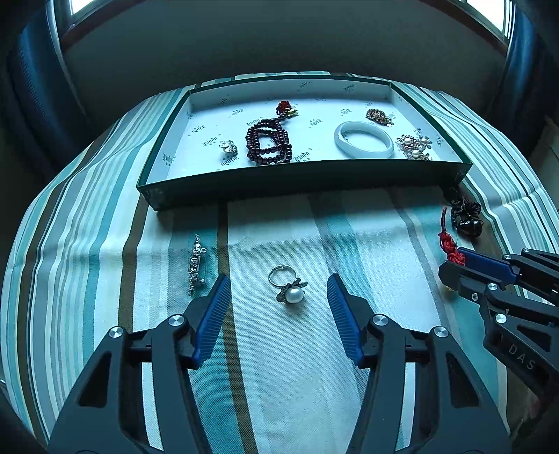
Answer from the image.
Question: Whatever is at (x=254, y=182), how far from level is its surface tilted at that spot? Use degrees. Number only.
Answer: 86

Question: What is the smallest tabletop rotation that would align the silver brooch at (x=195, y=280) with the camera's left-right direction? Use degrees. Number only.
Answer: 88

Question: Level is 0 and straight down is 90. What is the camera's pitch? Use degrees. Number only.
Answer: 58

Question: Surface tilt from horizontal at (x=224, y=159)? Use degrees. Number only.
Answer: 0

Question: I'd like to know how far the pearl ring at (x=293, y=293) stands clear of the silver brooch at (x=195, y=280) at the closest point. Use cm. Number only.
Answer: 4

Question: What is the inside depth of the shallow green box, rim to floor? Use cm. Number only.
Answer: 3

